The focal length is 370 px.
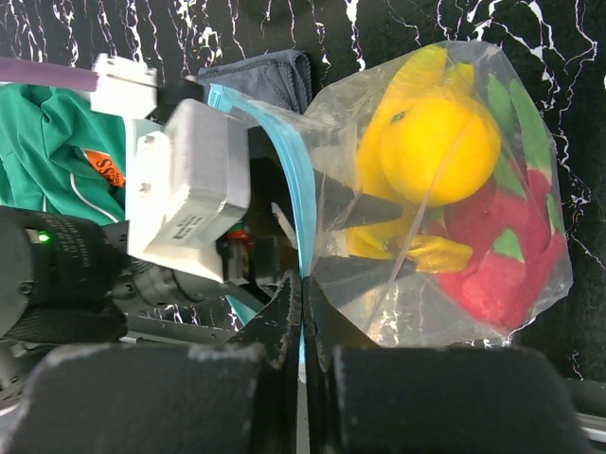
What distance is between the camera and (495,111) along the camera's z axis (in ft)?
0.814

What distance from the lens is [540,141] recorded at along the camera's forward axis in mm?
264

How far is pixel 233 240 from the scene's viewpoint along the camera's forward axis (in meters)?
0.183

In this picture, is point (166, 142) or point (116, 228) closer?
point (166, 142)

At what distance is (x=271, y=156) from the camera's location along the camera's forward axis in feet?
0.625

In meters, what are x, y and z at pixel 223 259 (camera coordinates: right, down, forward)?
(-0.040, 0.014, 0.179)

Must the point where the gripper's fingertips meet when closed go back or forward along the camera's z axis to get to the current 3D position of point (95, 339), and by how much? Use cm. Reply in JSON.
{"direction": "forward", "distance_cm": 4.4}

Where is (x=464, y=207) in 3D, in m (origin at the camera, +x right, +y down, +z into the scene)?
(0.105, -0.016, 0.246)

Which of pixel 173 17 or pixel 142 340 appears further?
pixel 142 340

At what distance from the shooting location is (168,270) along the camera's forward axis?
7.99 inches

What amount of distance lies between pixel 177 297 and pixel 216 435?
190mm

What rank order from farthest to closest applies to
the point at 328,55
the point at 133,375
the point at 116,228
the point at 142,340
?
the point at 142,340
the point at 328,55
the point at 116,228
the point at 133,375

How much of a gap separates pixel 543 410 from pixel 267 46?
444mm

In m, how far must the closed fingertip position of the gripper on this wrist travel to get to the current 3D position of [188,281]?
0.084

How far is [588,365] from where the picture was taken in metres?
0.310

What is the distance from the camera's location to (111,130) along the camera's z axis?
0.429 metres

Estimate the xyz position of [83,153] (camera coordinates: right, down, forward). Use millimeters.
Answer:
(-284, -99, 468)

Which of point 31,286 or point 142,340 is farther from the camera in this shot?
point 142,340

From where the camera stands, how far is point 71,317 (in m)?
0.172

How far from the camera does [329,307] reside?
0.102 meters

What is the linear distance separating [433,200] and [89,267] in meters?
0.202

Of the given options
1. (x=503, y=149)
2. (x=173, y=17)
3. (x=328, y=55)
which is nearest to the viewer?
(x=503, y=149)

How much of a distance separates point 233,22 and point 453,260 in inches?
14.40

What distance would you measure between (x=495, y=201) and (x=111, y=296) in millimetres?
243

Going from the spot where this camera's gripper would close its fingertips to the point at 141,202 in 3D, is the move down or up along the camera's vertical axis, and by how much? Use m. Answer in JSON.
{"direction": "up", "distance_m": 0.030}

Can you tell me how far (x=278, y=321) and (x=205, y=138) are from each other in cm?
7.4

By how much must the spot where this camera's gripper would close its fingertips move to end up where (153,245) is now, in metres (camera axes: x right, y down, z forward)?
(-0.061, -0.013, 0.002)
